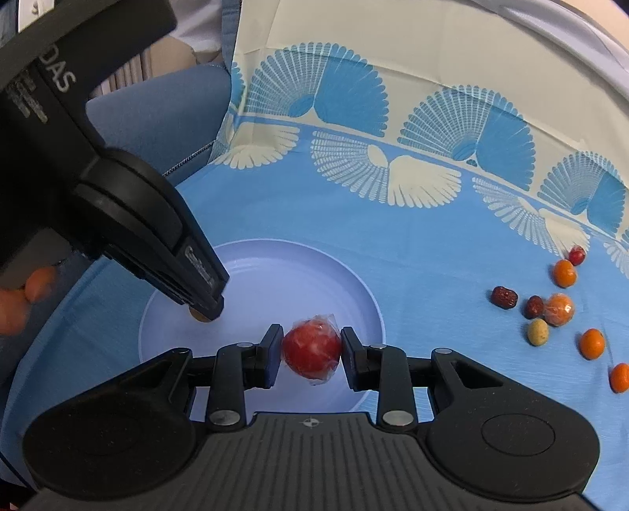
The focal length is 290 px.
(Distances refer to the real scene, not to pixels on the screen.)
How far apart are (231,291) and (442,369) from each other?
223 millimetres

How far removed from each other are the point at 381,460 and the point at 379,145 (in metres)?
0.52

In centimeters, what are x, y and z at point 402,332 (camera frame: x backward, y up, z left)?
(-25.7, -6.4, -8.3)

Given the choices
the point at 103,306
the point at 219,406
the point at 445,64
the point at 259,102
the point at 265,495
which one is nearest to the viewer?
the point at 265,495

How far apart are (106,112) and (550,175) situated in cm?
75.2

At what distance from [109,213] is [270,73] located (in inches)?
19.88

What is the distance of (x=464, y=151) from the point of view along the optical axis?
0.45m

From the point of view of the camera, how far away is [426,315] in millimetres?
272

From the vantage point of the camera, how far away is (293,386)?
210mm

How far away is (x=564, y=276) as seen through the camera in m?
0.29

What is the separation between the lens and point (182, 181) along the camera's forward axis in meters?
0.41

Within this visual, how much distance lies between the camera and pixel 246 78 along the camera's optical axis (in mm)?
463

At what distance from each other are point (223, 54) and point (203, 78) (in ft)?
0.32

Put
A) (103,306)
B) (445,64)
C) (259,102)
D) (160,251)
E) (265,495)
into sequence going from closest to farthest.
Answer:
(265,495)
(160,251)
(103,306)
(445,64)
(259,102)

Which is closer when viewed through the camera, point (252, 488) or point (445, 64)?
point (252, 488)

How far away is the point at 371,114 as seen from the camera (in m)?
0.47

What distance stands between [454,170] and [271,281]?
0.39 meters

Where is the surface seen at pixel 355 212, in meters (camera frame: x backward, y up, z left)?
(-0.386, 0.068, -0.057)

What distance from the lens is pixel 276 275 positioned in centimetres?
28.5

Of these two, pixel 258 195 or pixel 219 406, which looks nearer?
pixel 219 406

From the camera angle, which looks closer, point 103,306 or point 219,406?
point 219,406

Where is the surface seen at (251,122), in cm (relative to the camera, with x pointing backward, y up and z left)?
(-49.8, 26.3, 11.6)

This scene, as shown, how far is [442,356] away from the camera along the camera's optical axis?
0.09 m
